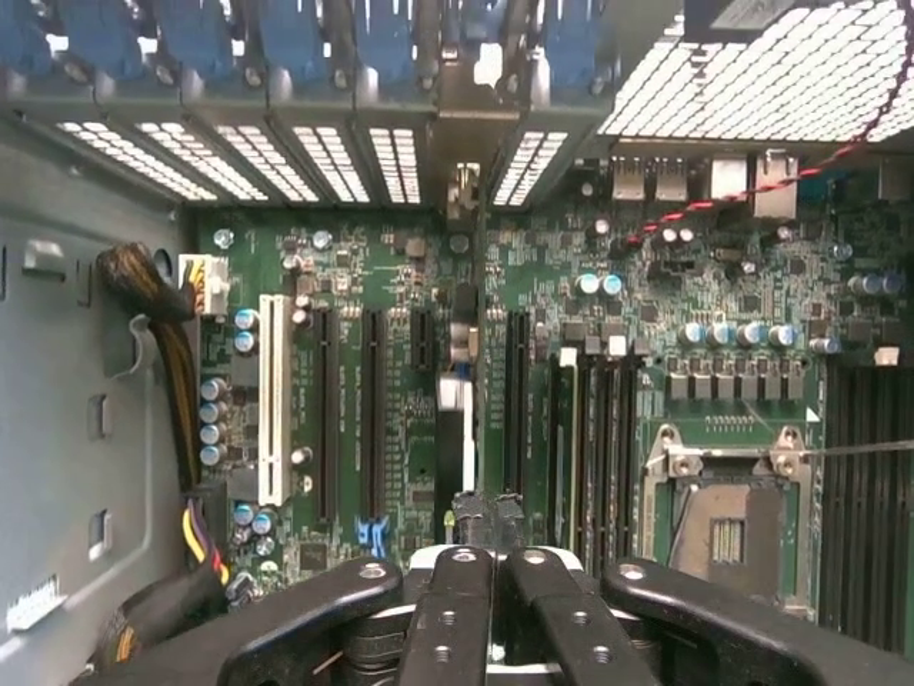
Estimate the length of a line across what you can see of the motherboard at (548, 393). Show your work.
Real size ≈ 27.7 cm
Edge pixels: (201, 376), (830, 407)
Apparent size = √((830 − 201)² + (407 − 376)²) = 630 px
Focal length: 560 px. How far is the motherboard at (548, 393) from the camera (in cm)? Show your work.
Distance from the camera = focal length × real size ÷ apparent size = 560 × 27.7 ÷ 630 = 24.6 cm
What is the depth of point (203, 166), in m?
0.18
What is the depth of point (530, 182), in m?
0.20
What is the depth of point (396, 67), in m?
0.13
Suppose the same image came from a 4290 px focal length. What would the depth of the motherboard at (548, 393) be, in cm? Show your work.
Distance from the camera = focal length × real size ÷ apparent size = 4290 × 27.7 ÷ 630 = 188.6 cm
